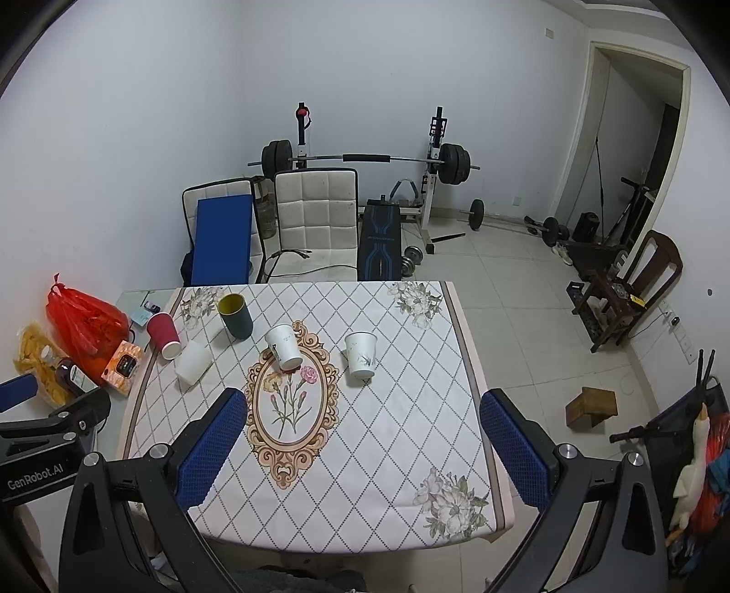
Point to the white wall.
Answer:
(137, 114)

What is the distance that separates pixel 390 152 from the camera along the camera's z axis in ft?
6.878

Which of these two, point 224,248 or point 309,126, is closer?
point 224,248

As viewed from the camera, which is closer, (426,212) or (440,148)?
(440,148)

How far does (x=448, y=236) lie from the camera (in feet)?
7.826

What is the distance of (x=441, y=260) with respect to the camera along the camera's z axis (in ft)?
7.033

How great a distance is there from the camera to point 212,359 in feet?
2.083

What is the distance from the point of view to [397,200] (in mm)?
2411

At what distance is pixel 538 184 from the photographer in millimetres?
2270

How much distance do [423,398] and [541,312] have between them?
5.617ft

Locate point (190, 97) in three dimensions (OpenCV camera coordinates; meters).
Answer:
(-0.933, -1.144, 0.966)

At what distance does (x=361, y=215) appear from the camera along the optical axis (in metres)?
2.243

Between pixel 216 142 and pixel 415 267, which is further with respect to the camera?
pixel 415 267

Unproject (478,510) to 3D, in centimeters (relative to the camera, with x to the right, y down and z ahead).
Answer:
(22.5, 39.2, 40.4)

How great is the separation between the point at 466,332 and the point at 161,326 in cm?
82.3

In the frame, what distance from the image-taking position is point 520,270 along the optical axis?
2.115m

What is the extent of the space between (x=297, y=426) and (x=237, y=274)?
0.894m

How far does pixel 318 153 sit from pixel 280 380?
2074mm
